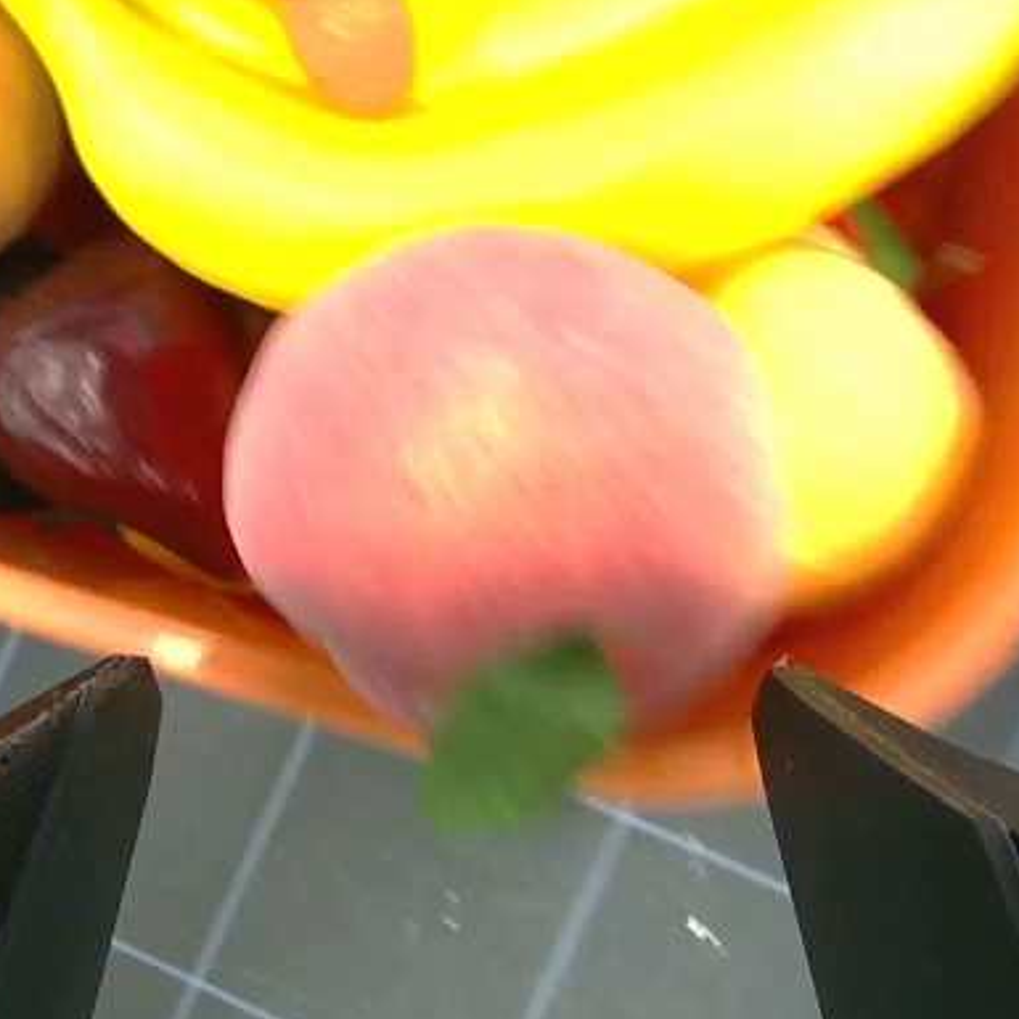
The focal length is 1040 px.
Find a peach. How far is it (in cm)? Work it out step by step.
Position in the image: (496, 445)
Endpoints: (225, 482), (768, 469)
Apparent size = √((768 - 225)² + (482 - 469)²) = 543 px
Real size ≈ 6.8 cm
Distance from the camera = focal length · real size / apparent size = 1040 · 6.8 / 543 = 13.0 cm
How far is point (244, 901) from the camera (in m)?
0.337
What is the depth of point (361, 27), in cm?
15.6
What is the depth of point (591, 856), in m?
0.329
